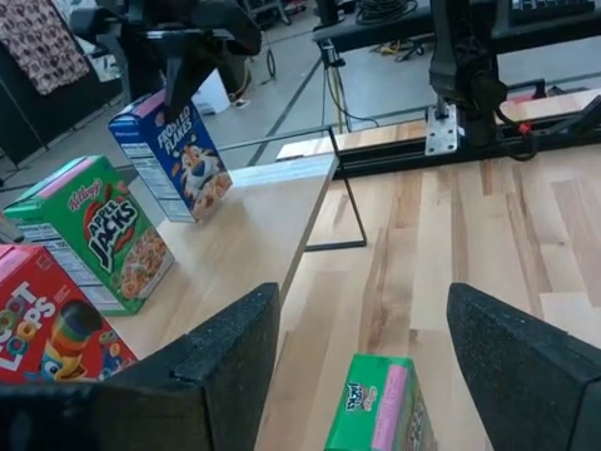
In the gripper's camera frame, the direction toward the green box at pixel <381, 424> is down.
With respect to the gripper tips, the lateral displacement of the blue cereal box at pixel <169, 149> is 16.5 centimetres left.
The remaining forward travel before the fingers are even with the green box at pixel <381, 424> is 8.6 centimetres.
Only counting the approach direction, the blue cereal box at pixel <169, 149> is forward of the fingertip plane by 29.8 centimetres.
